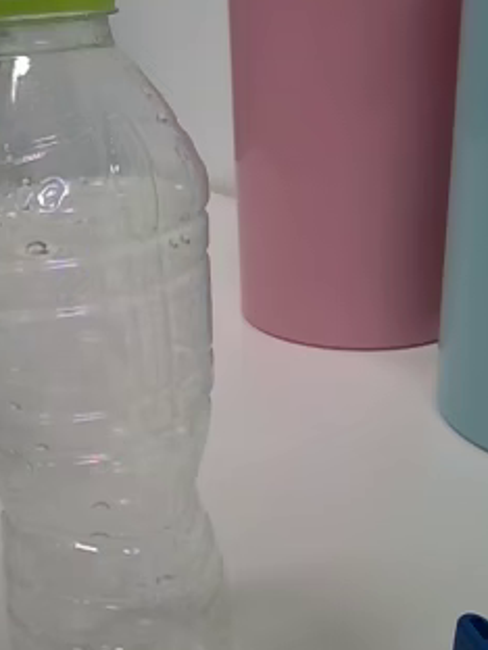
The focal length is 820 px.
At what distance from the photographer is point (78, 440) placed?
17.3 centimetres

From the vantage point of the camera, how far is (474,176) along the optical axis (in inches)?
13.95

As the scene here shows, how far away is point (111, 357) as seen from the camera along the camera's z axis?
169 mm

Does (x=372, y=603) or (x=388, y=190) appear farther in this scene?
(x=388, y=190)

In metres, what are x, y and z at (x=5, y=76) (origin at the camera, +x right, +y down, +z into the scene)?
(-0.046, -0.048, 0.159)

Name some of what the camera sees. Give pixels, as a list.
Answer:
- clear bottle [84,367]

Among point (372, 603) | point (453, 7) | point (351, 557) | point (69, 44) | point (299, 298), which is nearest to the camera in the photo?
point (69, 44)

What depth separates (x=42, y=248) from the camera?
15.7 cm

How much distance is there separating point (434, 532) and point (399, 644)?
0.222ft

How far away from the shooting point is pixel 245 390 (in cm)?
44.1

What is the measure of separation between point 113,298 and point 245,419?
0.251 metres

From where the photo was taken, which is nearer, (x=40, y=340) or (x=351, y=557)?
(x=40, y=340)

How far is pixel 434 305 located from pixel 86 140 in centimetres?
35.6

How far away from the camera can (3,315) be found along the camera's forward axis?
0.534ft

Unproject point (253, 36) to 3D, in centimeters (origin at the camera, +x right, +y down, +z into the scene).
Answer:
(0.4, -15.1, 45.3)

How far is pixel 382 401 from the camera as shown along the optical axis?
427 millimetres

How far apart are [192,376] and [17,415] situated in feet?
0.133

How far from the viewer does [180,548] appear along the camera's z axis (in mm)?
202
